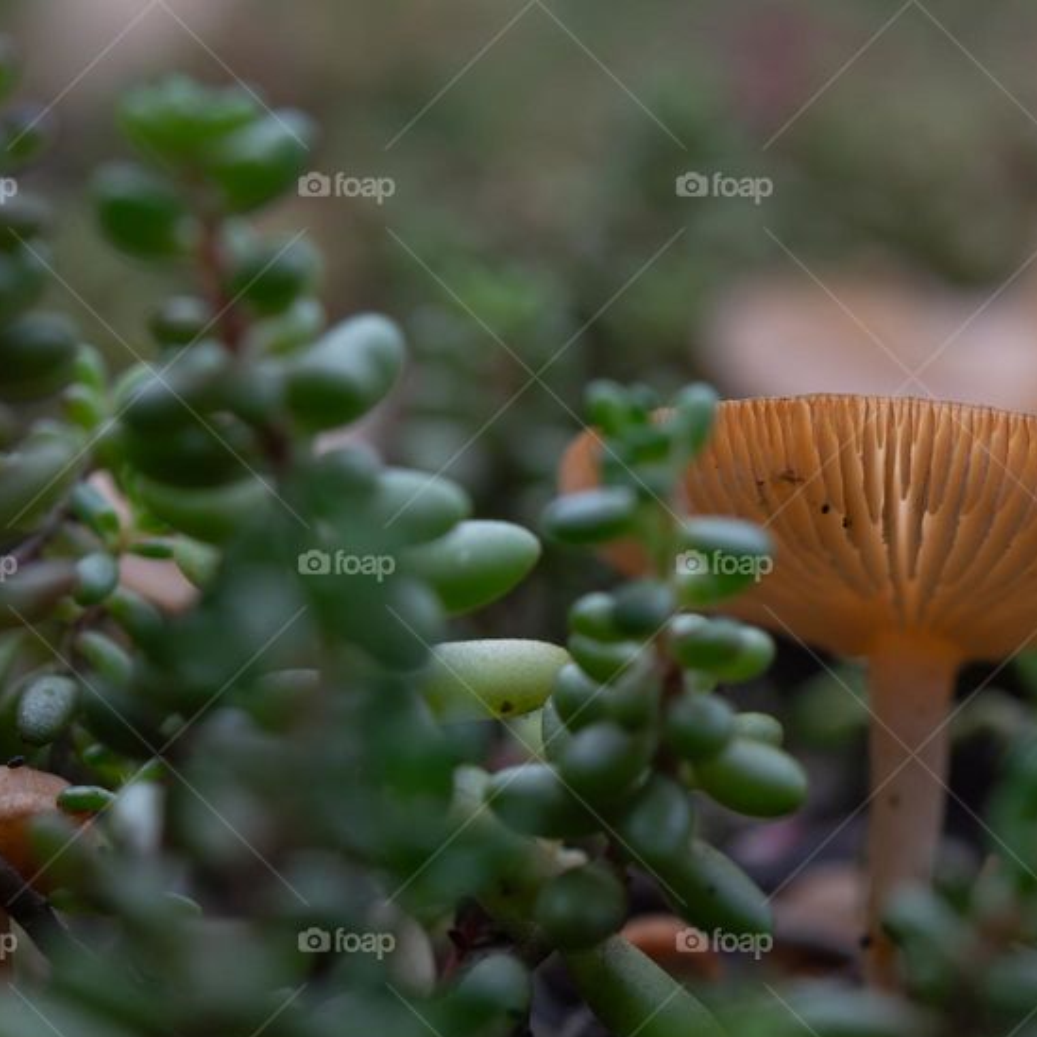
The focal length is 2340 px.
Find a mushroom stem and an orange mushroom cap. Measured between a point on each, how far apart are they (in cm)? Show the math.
Mushroom stem: pixel (905, 781), depth ≈ 16.7 cm
Orange mushroom cap: pixel (947, 526), depth ≈ 15.3 cm
Offset in the image plane ≈ 1.8 cm
Depth offset = 16.7 - 15.3 = 1.4 cm
Straight-line distance = √(offset in the image plane² + depth offset²) = √(1.8² + 1.4²) = 2.3 cm
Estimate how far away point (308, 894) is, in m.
0.11
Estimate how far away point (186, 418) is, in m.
0.12
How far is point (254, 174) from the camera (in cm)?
11.4
